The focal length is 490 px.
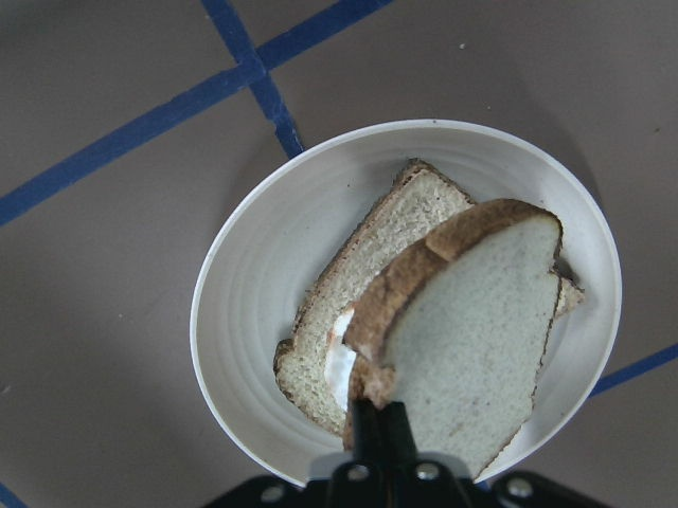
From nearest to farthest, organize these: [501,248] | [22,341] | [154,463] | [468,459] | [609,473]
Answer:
[501,248]
[468,459]
[22,341]
[154,463]
[609,473]

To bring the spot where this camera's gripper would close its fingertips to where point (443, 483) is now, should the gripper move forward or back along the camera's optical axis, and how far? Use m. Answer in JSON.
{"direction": "back", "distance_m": 0.051}

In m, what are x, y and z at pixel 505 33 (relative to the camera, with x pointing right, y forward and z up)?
(0.067, 0.203, 0.091)

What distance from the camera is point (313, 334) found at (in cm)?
22.9

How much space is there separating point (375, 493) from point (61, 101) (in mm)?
190

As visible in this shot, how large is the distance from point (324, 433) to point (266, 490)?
0.530 ft

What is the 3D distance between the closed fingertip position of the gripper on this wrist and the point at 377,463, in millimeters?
41

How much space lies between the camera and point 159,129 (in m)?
0.206

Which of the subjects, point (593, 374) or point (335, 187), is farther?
point (593, 374)

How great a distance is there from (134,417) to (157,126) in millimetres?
155

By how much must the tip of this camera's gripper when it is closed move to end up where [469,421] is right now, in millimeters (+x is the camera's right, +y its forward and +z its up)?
(35, 22, -3)

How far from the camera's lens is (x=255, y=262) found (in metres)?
0.218

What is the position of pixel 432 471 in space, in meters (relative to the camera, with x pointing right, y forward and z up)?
(0.020, 0.112, -0.051)

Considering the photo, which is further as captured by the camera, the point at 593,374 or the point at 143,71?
the point at 593,374

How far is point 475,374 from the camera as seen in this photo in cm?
17.1

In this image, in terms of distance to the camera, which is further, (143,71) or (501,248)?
(143,71)

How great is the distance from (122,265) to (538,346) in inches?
7.26

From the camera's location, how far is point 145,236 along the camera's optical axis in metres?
0.223

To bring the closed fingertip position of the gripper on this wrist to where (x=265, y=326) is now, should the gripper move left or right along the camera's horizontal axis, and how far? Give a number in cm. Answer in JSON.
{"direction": "left", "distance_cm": 5.0}

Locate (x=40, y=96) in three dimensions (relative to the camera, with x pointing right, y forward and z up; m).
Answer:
(-0.123, 0.197, 0.062)

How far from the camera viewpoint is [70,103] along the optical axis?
0.652ft

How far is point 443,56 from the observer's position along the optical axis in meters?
0.205

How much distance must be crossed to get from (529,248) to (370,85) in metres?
0.097

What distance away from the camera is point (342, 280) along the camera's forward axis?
220mm

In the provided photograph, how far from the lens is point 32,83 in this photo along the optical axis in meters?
0.194

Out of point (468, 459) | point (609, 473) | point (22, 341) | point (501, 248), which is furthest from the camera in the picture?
point (609, 473)

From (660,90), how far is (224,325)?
22.4 centimetres
